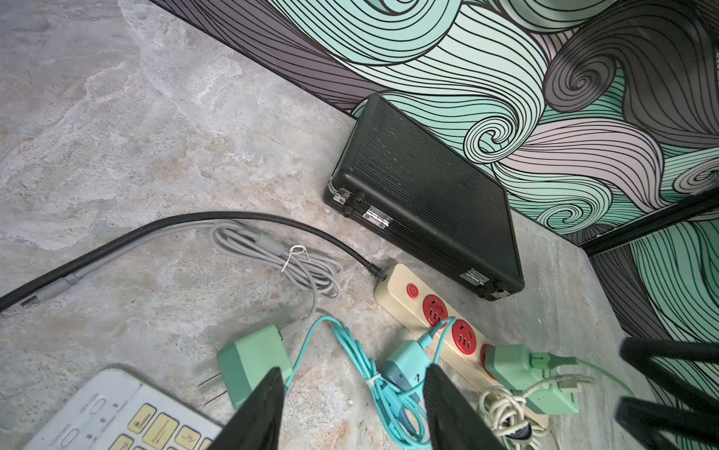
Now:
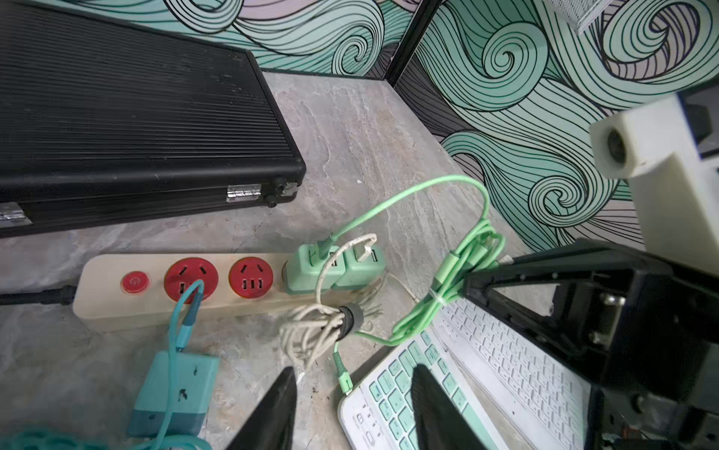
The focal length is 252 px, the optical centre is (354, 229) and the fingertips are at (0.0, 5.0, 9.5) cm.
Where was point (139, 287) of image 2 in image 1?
[413, 295]
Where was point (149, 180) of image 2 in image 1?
[445, 241]
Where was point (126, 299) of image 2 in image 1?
[407, 297]
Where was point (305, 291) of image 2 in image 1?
[505, 381]
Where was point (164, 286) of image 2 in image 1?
[422, 304]
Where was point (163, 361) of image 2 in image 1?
[415, 348]
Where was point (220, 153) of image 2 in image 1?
[479, 246]
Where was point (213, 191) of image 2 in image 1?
[460, 265]
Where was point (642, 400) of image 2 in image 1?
out of view
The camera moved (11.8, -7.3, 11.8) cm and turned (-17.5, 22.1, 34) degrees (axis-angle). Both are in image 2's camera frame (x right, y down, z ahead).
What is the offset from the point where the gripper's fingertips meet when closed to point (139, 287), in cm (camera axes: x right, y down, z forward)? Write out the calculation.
Match in image 1: (413, 295)
Lens distortion: small
Without the rotation = (413, 295) rotated by (17.5, -22.1, -34) degrees = (323, 205)
Disparity in x = 323 - 139 = 184 px
Pixels from centre = 323 - 354 = -31 px
Depth = (focal length × move right - pixels from centre × move ahead) / disparity = (252 × 11.8 - (-31) × 11.8) / 184 = (2973.6 - (-365.8)) / 184 = 3339.4 / 184 = 18.1 cm
Right of the camera ≈ -15.5 cm
Down from the camera ≈ 3.9 cm
From the fingertips = (right, down, depth) - fingertips = (-15.5, 3.9, 18.1) - (0.0, 5.0, 9.5) = (-15.5, -1.1, 8.6) cm
Between the fingers? no
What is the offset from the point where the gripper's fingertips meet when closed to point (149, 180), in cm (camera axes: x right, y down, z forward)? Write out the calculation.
Match in image 1: (445, 241)
Lens distortion: small
Without the rotation = (445, 241) rotated by (17.5, -22.1, -34) degrees = (319, 142)
Disparity in x = 319 - 149 = 170 px
Pixels from centre = 319 - 354 = -35 px
Depth = (focal length × move right - pixels from centre × move ahead) / disparity = (252 × 11.8 - (-35) × 11.8) / 170 = (2973.6 - (-413)) / 170 = 3386.6 / 170 = 19.9 cm
Right of the camera ≈ -16.2 cm
Down from the camera ≈ -3.7 cm
From the fingertips = (right, down, depth) - fingertips = (-16.2, -3.7, 19.9) - (0.0, 5.0, 9.5) = (-16.2, -8.7, 10.4) cm
Between the fingers? no
